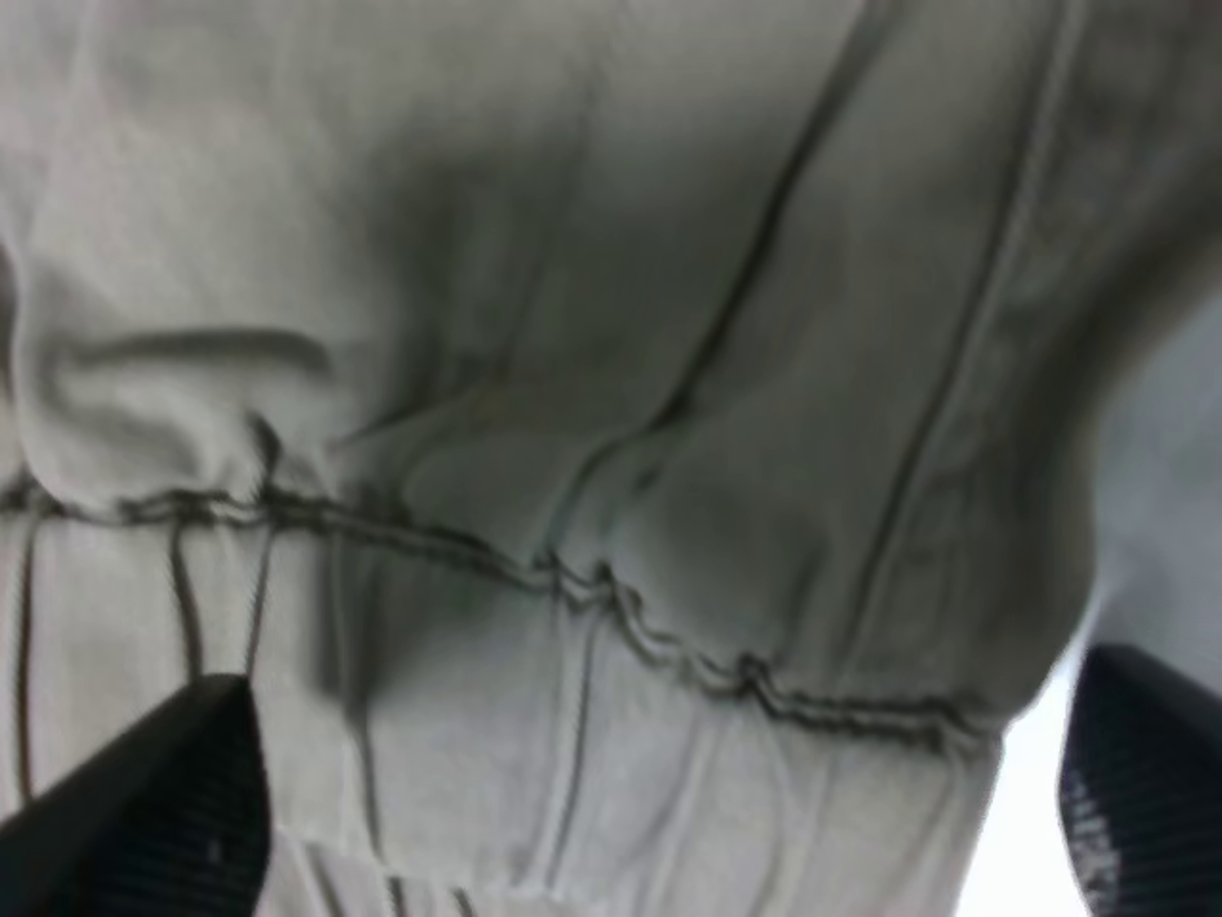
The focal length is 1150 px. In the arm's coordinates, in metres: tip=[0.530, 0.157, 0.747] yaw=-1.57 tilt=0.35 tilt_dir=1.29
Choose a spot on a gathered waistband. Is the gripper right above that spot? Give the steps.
Gathered waistband: pixel (571, 581)
Spot straight below the gripper: (653, 749)
Gap right in the image: about -0.009 m
Gap up in the image: about 0.018 m
Image right, in the arm's axes = (cos(yaw), sin(yaw)) = (cos(-1.57), sin(-1.57)) = (0.001, -1.000)
Image up, in the arm's axes = (-sin(yaw), cos(yaw)) = (1.000, 0.001)
Move = gap right * image right + gap up * image up = -0.009 * (0.001, -1.000) + 0.018 * (1.000, 0.001) = (0.018, 0.009) m
Target = tip + move = (0.530, 0.157) + (0.018, 0.009) = (0.548, 0.166) m
Distance to move = sqrt(0.018^2 + 0.009^2) = 0.02012 m
Lined up (within 0.02 m)? 0.02012 >= 0.02, so no
